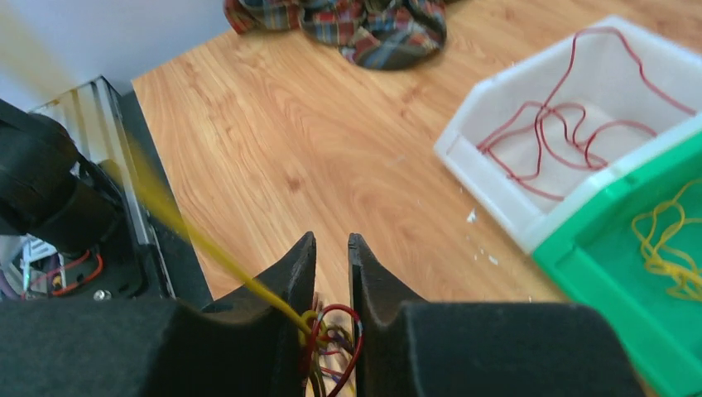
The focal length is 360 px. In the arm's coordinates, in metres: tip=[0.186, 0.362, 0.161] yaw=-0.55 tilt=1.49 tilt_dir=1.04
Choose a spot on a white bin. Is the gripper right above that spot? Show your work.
White bin: pixel (603, 86)
Going straight down, the gripper lands at: (374, 335)
Gap right in the picture: about 0.220 m
Gap up in the picture: about 0.198 m
Picture right, in the arm's axes = (cos(yaw), sin(yaw)) = (cos(-0.55), sin(-0.55)) = (0.853, -0.523)
Picture up, in the arm's axes = (-sin(yaw), cos(yaw)) = (0.523, 0.853)
Move = gap right * picture right + gap up * picture up = 0.220 * (0.853, -0.523) + 0.198 * (0.523, 0.853) = (0.291, 0.054) m
Goal = tip + move = (0.186, 0.362) + (0.291, 0.054) = (0.477, 0.416) m
Distance to move = sqrt(0.291^2 + 0.054^2) = 0.296 m
Lined up (within 0.02 m)? 0.296 >= 0.02, so no
